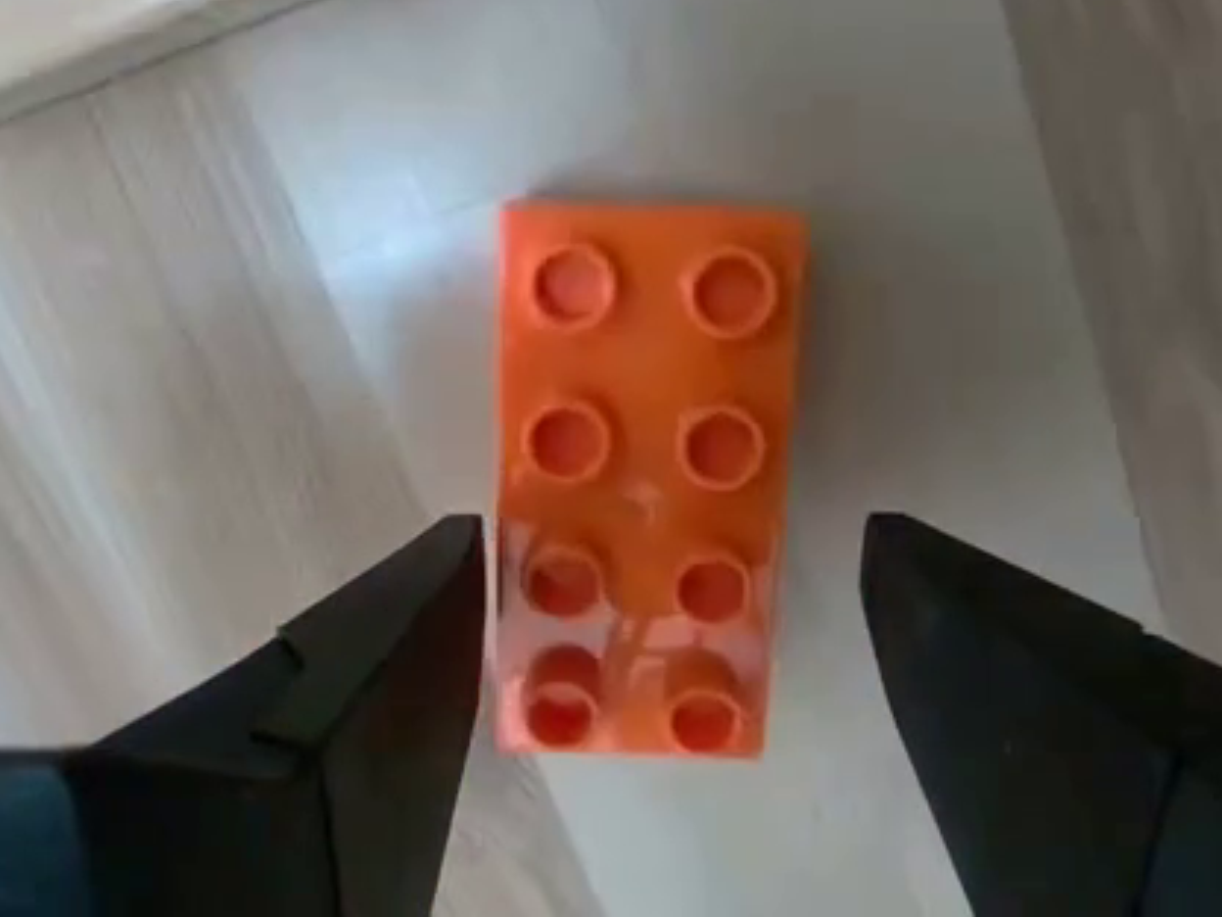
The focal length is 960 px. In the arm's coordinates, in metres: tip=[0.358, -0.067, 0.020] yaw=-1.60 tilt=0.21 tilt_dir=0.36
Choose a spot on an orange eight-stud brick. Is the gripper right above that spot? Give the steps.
Orange eight-stud brick: pixel (644, 448)
Where the gripper would land: (672, 562)
Error right in the picture ~ -0.003 m
Error up in the picture ~ 0.014 m
Picture right, in the arm's axes = (cos(yaw), sin(yaw)) = (cos(-1.60), sin(-1.60)) = (-0.029, -1.000)
Picture up, in the arm's axes = (-sin(yaw), cos(yaw)) = (1.000, -0.029)
Move = error right * picture right + error up * picture up = -0.003 * (-0.029, -1.000) + 0.014 * (1.000, -0.029) = (0.014, 0.003) m
Target = tip + move = (0.358, -0.067) + (0.014, 0.003) = (0.372, -0.064) m
Distance to move = sqrt(0.014**2 + 0.003**2) = 0.014 m
Lined up (within 0.02 m)? 0.014 < 0.02, so yes
